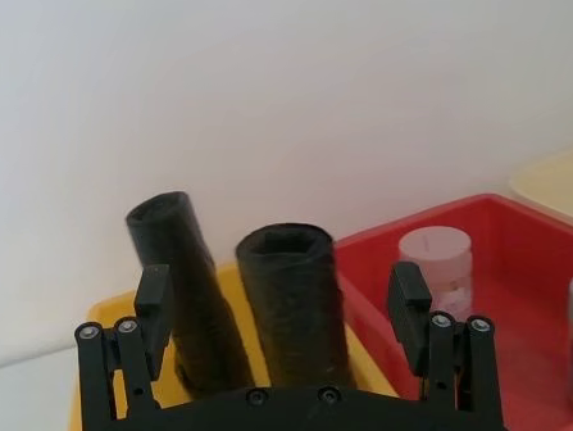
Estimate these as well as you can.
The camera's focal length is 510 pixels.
<question>Point to a tall black garbage bag roll.</question>
<answer>column 290, row 313</answer>
